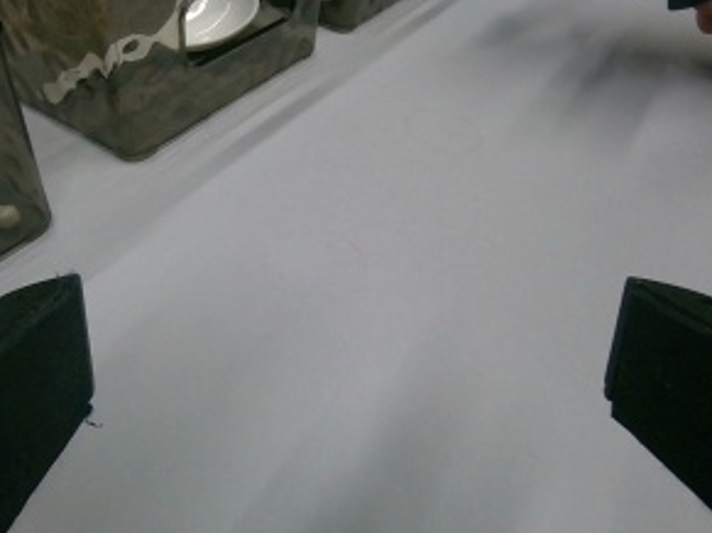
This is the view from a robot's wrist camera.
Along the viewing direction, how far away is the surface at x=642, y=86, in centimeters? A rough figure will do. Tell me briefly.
The depth of the surface at x=642, y=86 is 35 centimeters.
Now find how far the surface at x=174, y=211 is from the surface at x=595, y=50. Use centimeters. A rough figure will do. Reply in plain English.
Straight-line distance, the surface at x=595, y=50 to the surface at x=174, y=211: 31 centimeters.
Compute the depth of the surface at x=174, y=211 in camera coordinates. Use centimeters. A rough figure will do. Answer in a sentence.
The z-distance from the camera to the surface at x=174, y=211 is 21 centimeters.
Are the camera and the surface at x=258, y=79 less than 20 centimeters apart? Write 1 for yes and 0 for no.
0
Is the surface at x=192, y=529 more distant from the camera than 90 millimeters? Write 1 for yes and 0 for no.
1
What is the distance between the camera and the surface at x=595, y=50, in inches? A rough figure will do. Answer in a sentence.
From where the picture was taken, the surface at x=595, y=50 is about 15 inches away.
